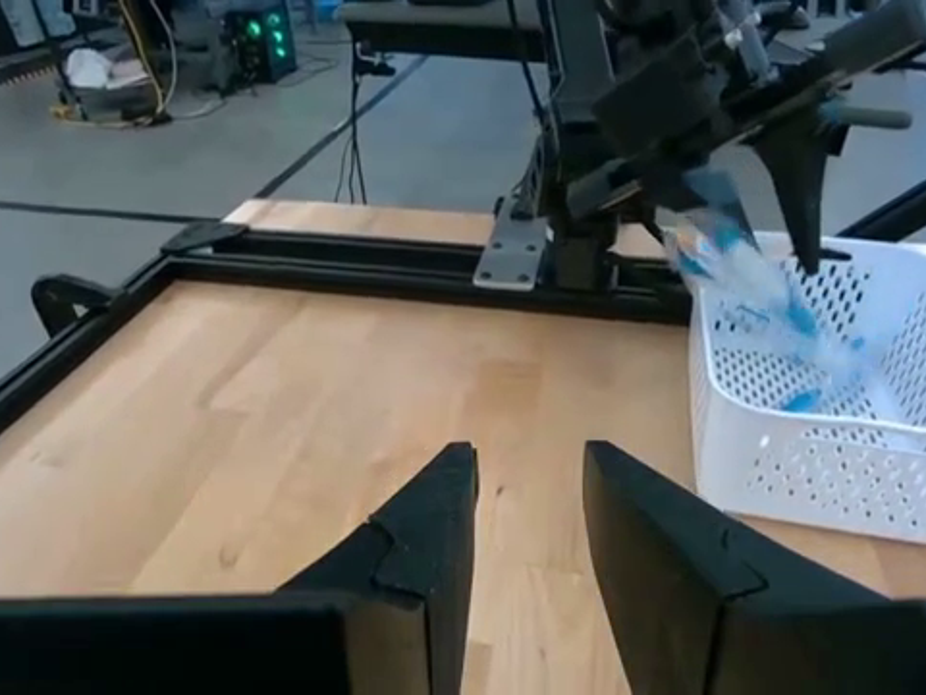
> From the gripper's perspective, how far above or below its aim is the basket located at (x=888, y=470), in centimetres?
You need 9.5 centimeters down.
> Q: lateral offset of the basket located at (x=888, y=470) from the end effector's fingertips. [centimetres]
It's 18.8 centimeters right.
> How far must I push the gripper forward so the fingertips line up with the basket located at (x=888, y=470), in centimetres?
About 15.9 centimeters, forward only.
